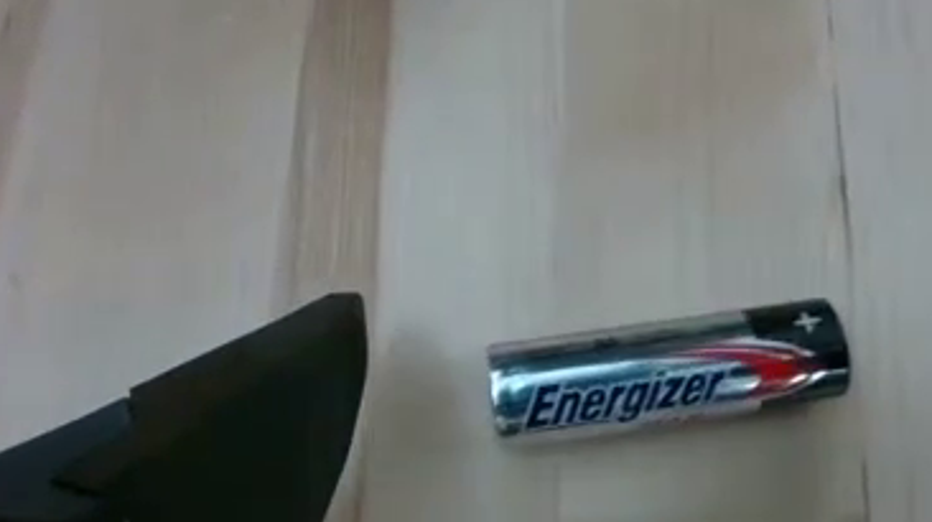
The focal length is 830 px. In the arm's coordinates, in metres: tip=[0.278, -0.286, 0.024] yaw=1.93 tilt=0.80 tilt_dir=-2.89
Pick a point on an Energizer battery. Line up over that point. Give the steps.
Energizer battery: pixel (670, 395)
Where the gripper would land: (655, 348)
Error right in the picture ≈ 0.002 m
Error up in the picture ≈ -0.006 m
Picture right, in the arm's axes = (cos(yaw), sin(yaw)) = (cos(1.93), sin(1.93)) = (-0.352, 0.936)
Picture up, in the arm's axes = (-sin(yaw), cos(yaw)) = (-0.936, -0.352)
Move = error right × picture right + error up × picture up = 0.002 × (-0.352, 0.936) + (-0.006) × (-0.936, -0.352) = (0.005, 0.004) m
Target = tip + move = (0.278, -0.286) + (0.005, 0.004) = (0.283, -0.282) m
Length of the move = √(0.005² + 0.004²) = 0.006 m
Lined up before moving (within 0.02 m)? 0.006 < 0.02, so yes
